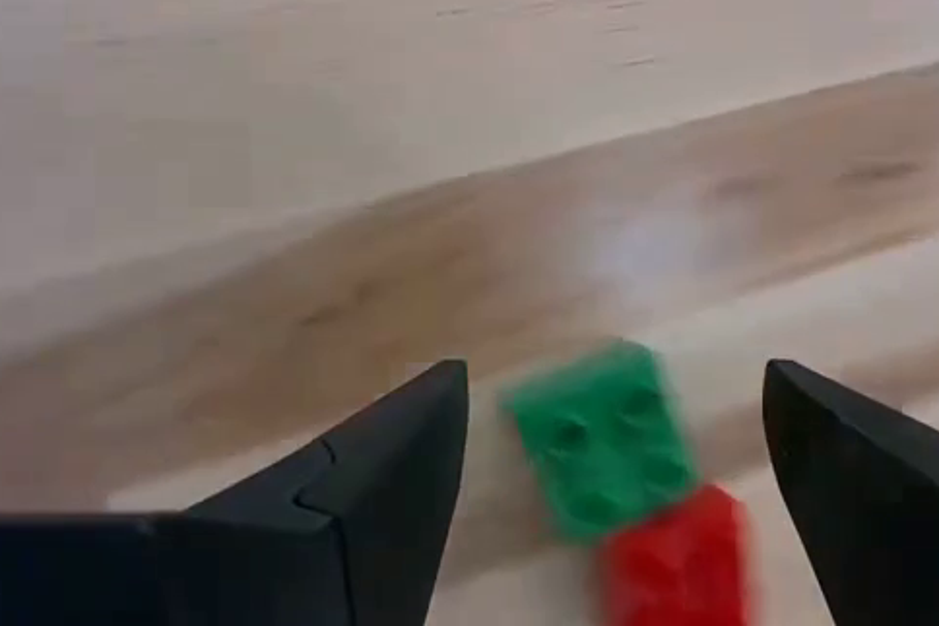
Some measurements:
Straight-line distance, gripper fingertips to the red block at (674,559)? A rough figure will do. Around 4 centimeters
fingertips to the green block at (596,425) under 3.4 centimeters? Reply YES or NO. YES
